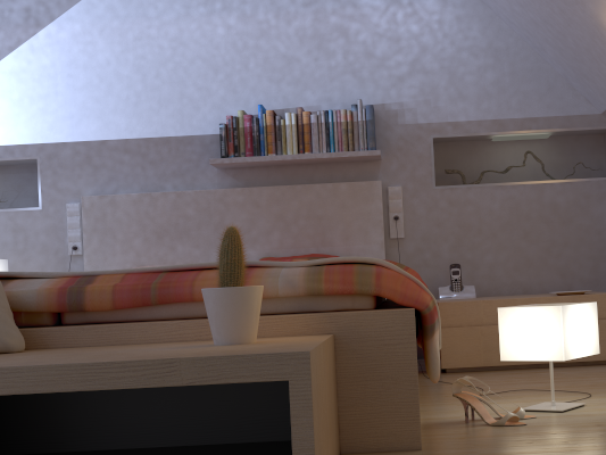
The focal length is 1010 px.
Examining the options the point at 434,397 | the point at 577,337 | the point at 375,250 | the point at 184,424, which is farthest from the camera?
the point at 375,250

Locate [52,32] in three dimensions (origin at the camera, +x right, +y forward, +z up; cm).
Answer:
(-139, 584, 109)

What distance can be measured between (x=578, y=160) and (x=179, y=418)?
391 centimetres

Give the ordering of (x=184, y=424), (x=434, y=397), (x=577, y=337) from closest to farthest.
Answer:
1. (x=184, y=424)
2. (x=577, y=337)
3. (x=434, y=397)

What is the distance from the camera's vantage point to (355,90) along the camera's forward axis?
5.65m

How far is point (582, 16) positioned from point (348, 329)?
2582 millimetres

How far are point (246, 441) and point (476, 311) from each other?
231cm

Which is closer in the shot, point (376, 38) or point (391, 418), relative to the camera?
point (391, 418)

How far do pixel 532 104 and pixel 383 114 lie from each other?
832 mm

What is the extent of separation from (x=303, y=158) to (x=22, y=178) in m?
1.78

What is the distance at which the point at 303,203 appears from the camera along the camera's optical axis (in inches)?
218

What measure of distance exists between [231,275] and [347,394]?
0.47m

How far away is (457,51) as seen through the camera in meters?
5.60

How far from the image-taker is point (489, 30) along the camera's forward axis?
559cm

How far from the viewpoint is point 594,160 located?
5786 millimetres

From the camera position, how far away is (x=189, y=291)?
8.84ft

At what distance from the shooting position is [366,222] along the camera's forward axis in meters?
5.50

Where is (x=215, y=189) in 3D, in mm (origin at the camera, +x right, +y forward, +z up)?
(-474, 5593, 207)

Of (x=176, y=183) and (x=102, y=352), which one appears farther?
(x=176, y=183)

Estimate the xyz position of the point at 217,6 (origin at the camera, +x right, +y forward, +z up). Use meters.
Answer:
(-0.47, 5.75, 1.23)

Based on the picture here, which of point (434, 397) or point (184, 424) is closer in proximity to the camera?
point (184, 424)

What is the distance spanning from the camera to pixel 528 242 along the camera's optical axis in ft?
18.1

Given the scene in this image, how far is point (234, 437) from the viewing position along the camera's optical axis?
8.13 feet
